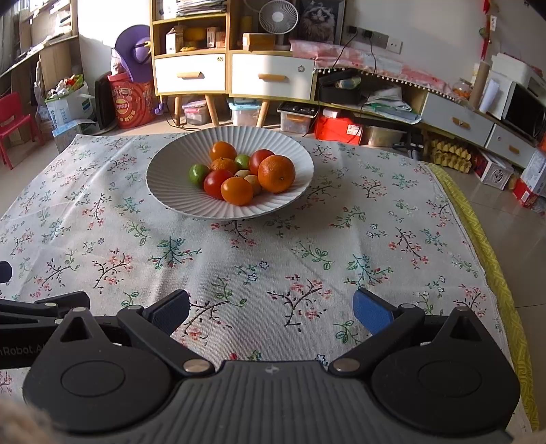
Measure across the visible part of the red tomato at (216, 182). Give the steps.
True size ≈ 3.3 cm
Edges: (211, 196), (222, 169)
Size in the image = √((222 - 211)² + (196 - 169)²) = 29 px
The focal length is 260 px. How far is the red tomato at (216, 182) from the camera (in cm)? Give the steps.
Depth = focal length × true size / size in the image = 260 × 3.3 / 29 = 29.6 cm
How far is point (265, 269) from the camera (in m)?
0.238
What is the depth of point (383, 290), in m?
0.222
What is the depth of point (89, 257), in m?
0.234
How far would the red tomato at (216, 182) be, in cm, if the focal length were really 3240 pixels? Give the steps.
Depth = focal length × true size / size in the image = 3240 × 3.3 / 29 = 368.7 cm
